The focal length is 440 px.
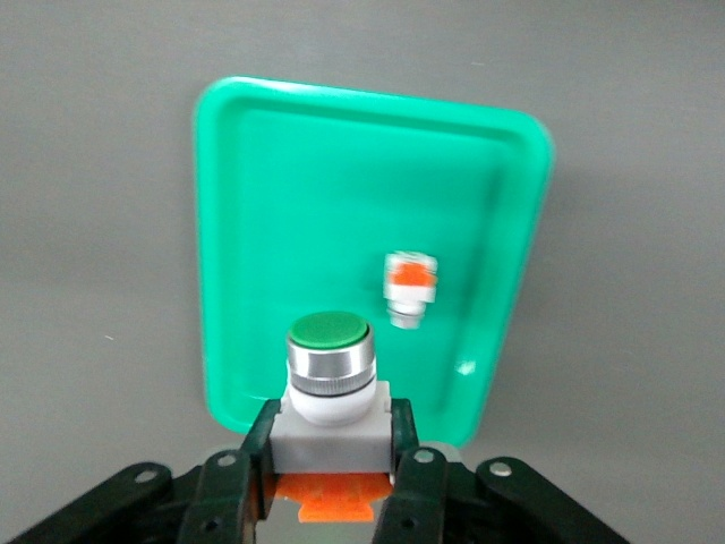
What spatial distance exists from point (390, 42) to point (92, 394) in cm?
44.9

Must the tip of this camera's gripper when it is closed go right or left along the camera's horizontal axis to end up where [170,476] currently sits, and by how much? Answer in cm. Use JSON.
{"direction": "left", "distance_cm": 4.1}

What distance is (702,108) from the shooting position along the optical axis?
33.1 cm

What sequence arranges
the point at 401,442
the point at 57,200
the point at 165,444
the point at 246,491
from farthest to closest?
the point at 165,444, the point at 57,200, the point at 401,442, the point at 246,491

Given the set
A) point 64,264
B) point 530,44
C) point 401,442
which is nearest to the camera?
point 401,442

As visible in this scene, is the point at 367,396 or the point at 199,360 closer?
the point at 367,396

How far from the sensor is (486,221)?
14.55 inches

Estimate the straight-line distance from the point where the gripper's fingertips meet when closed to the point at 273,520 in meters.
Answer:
0.454

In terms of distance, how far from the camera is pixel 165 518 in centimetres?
10.4

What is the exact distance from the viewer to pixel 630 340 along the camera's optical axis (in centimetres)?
41.8

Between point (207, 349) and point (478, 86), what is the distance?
317 millimetres

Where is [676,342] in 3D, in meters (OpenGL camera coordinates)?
(0.299, -0.063, -0.418)

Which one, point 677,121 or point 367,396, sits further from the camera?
point 677,121

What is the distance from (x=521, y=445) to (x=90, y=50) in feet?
1.764

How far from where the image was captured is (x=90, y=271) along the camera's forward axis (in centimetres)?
39.9

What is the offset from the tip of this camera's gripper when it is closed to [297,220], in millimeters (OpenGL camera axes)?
(-48, 110, -209)

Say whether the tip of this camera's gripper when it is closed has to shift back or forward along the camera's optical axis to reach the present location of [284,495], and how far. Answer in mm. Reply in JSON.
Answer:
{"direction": "back", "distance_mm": 21}

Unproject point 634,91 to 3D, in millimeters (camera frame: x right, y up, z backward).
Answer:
(202, 140, -327)

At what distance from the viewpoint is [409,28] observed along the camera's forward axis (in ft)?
1.029

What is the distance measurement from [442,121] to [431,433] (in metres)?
0.303

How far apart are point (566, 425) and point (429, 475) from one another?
42.0cm

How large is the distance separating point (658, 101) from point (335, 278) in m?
0.290

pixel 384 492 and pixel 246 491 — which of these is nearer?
pixel 246 491

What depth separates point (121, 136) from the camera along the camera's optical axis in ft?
1.145

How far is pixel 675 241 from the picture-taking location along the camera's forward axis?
376mm

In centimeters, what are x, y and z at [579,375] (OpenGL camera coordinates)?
(21.3, -9.9, -43.6)

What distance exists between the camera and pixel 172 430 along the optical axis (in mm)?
478
